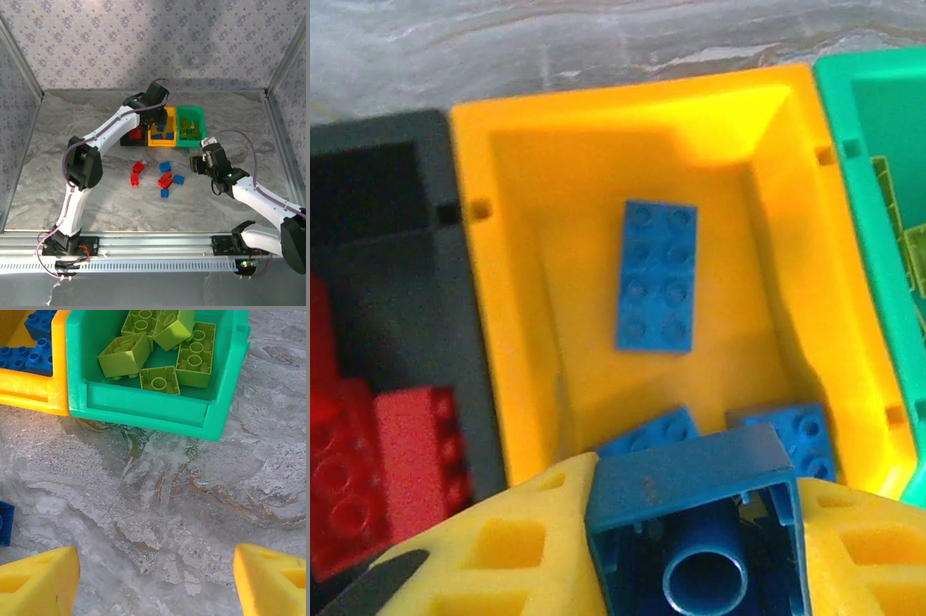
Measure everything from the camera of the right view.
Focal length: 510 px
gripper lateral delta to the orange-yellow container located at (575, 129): Left 4.2 cm.
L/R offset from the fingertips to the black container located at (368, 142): Left 10.1 cm.
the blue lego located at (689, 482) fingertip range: 2.4 cm.
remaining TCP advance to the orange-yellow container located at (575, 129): 10.5 cm.
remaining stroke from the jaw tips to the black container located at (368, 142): 8.7 cm.
